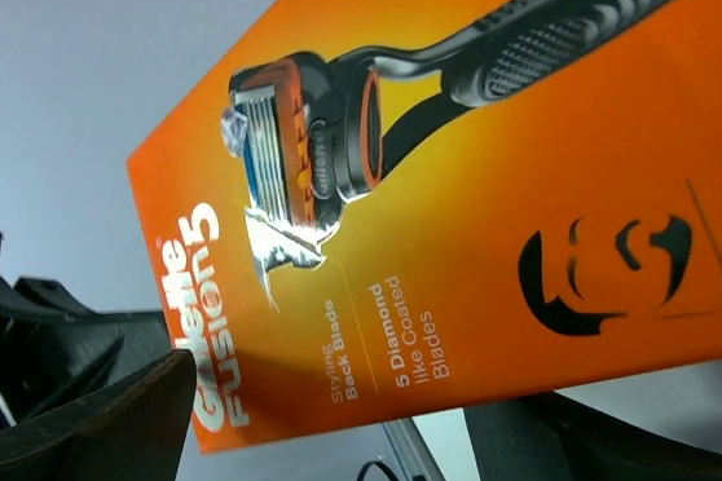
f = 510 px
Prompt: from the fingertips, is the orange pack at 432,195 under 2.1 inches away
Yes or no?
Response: no

